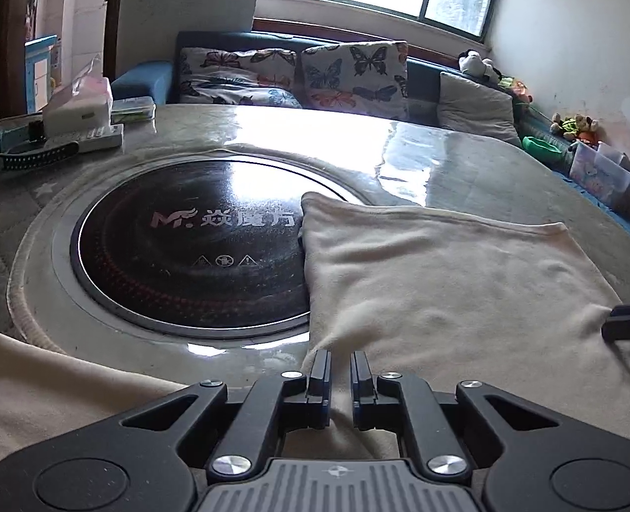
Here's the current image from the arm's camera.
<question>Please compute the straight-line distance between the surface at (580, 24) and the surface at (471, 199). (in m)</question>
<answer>2.612 metres</answer>
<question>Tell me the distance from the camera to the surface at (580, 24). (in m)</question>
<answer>That's 1.685 metres.</answer>
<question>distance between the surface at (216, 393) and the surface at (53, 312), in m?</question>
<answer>Close to 0.154 metres.</answer>
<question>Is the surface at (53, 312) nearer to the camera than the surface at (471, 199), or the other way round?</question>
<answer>The surface at (53, 312) is closer to the camera.</answer>
